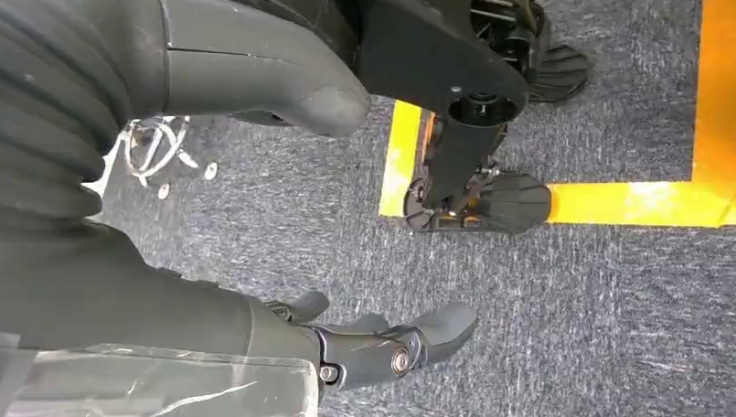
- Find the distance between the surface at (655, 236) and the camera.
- Roughly 52.5 centimeters.
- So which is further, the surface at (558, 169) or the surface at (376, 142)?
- The surface at (376, 142) sits farther back.
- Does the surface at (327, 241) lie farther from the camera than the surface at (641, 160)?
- yes
